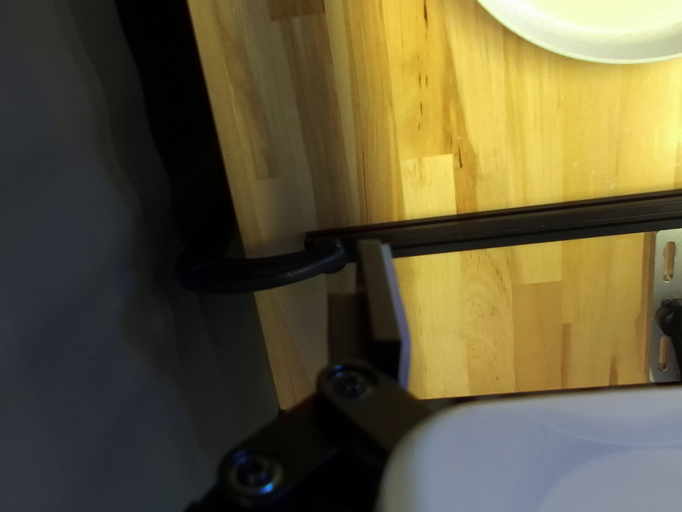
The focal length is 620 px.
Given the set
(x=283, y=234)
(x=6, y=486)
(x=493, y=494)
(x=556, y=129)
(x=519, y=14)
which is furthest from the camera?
(x=283, y=234)

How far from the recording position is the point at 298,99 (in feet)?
1.318

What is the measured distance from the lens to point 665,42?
0.370 m

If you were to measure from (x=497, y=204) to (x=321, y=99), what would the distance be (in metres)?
0.137

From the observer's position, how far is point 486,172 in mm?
417

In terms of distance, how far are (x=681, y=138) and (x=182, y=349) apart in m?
0.414

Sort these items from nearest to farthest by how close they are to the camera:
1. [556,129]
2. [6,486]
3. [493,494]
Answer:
[493,494] < [6,486] < [556,129]

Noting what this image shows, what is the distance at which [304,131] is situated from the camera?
1.345 ft

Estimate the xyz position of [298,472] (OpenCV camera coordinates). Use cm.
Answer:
(-0.6, 3.2, 9.2)

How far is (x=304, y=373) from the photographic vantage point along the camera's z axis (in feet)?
1.612

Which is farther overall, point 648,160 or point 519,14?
point 648,160

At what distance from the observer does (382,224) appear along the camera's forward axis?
1.425 feet

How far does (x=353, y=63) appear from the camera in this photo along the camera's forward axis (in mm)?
391

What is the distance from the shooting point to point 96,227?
43.9cm

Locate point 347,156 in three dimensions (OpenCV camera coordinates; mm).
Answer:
(4, -66, 416)

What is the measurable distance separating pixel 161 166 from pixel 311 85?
20.1 cm

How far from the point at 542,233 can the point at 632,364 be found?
134 millimetres

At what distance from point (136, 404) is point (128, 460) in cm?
4.1

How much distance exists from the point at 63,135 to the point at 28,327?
0.137 m

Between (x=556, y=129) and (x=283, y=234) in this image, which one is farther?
(x=283, y=234)

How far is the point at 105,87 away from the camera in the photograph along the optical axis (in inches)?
18.57

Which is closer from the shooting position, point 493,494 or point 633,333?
point 493,494

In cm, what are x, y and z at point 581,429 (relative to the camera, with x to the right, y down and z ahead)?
(2.8, 2.1, 7.4)
